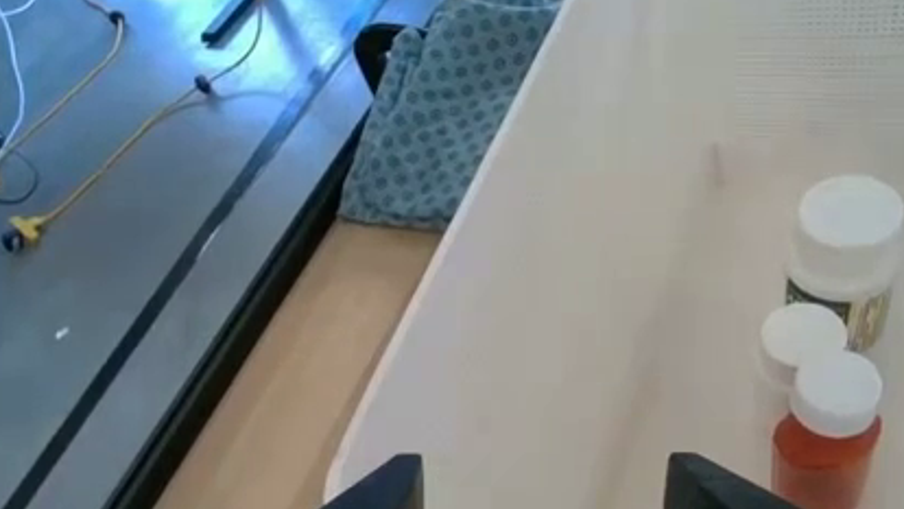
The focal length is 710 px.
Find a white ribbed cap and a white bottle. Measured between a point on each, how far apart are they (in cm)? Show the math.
White ribbed cap: pixel (837, 392), depth ≈ 26.8 cm
White bottle: pixel (846, 239), depth ≈ 31.2 cm
Difference across the image ≈ 7.2 cm
Depth difference = 31.2 - 26.8 = 4.4 cm
Total distance = √(difference across the image² + depth difference²) = √(7.2² + 4.4²) = 8.4 cm
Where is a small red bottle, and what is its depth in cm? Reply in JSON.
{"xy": [828, 433], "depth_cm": 27.5}
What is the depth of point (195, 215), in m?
2.244
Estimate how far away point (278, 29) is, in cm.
278.6
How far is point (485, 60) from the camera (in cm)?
54.9
